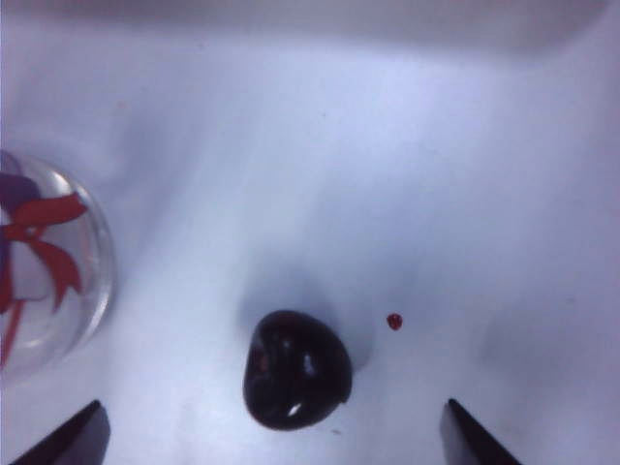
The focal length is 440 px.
<question>Let me know the depth of the cherry seen at column 297, row 378. Round it.</question>
<answer>I'd estimate 11 centimeters.</answer>
